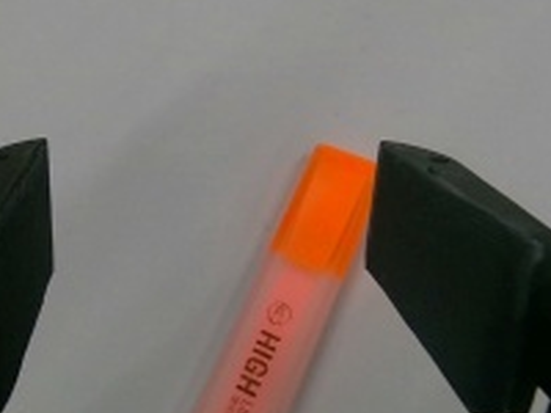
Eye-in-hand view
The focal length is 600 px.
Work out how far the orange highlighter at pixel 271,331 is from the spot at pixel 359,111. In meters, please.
0.085 m
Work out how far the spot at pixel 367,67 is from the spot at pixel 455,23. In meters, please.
0.036 m
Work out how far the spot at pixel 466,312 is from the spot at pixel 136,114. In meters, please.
0.158 m
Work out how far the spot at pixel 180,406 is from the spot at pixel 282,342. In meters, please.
0.040 m
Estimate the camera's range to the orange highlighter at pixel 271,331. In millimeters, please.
179 mm
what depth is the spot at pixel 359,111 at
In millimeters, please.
217 mm
